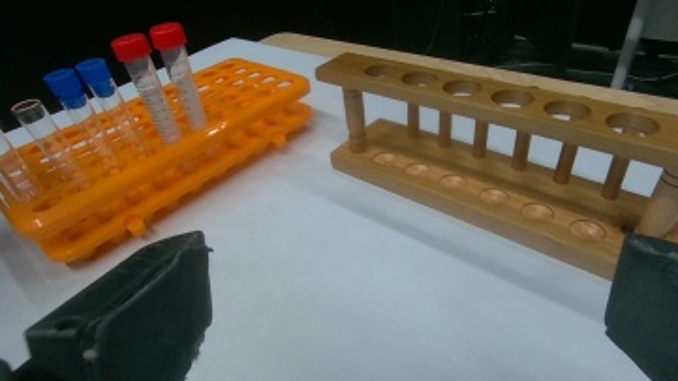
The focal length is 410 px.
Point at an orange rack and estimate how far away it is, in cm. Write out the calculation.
Pixel: (77, 222)
Edges: (10, 221), (299, 99)
Apparent span = √((299 - 10)² + (221 - 99)²) = 314 px
Actual span ≈ 22.2 cm
Depth = focal length · actual span / apparent span = 410 · 22.2 / 314 = 29.0 cm
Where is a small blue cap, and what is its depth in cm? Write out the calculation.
Pixel: (62, 81)
Edges: (56, 69), (75, 106)
Apparent span = √((75 - 56)² + (106 - 69)²) = 42 px
Actual span ≈ 2.4 cm
Depth = focal length · actual span / apparent span = 410 · 2.4 / 42 = 23.4 cm
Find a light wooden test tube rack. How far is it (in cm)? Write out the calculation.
Pixel: (570, 214)
Edges: (506, 235), (538, 88)
Apparent span = √((538 - 506)² + (235 - 88)²) = 150 px
Actual span ≈ 8.9 cm
Depth = focal length · actual span / apparent span = 410 · 8.9 / 150 = 24.3 cm
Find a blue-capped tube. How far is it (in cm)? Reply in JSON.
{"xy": [92, 70], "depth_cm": 24.5}
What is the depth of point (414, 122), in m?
0.325
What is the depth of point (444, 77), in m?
0.249
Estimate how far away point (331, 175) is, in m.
0.335
